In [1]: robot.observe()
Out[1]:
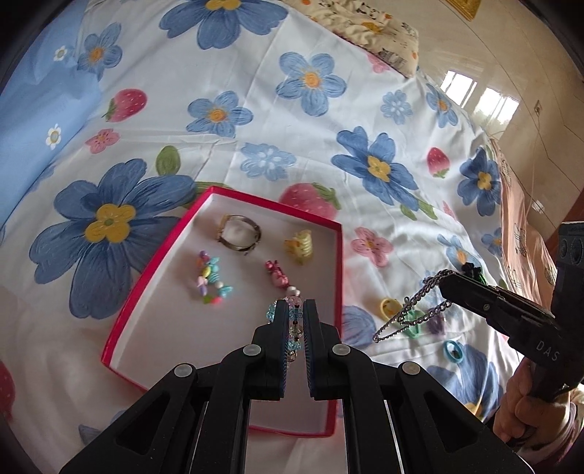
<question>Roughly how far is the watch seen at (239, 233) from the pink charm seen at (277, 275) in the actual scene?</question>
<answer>Approx. 85 mm.</answer>
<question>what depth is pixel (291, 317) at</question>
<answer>Approx. 118 mm.</answer>
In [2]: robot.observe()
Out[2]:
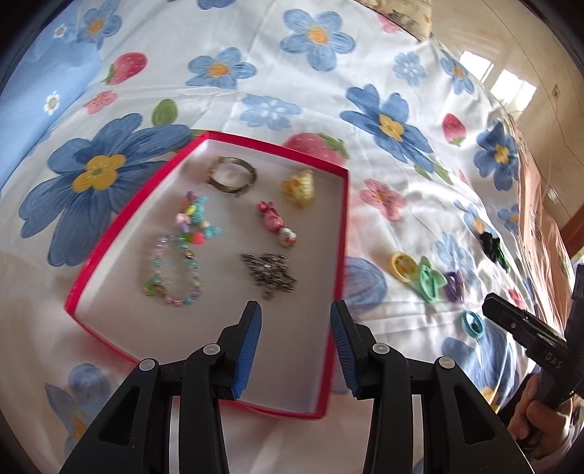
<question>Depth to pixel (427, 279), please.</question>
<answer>Approx. 228 mm.</answer>
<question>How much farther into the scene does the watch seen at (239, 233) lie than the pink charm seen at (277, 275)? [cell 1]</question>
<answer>Approx. 41 mm.</answer>
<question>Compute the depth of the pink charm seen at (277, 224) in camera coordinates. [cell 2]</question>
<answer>Approx. 216 mm.</answer>
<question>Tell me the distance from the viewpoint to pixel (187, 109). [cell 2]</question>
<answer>Approx. 300 mm.</answer>
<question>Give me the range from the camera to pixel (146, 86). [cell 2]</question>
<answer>Approx. 287 mm.</answer>
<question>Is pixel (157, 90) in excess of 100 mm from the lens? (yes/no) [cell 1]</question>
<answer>Yes.</answer>
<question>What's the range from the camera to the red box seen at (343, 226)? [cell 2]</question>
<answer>Approx. 223 mm.</answer>
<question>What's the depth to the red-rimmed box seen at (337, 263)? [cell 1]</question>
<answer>Approx. 292 mm.</answer>
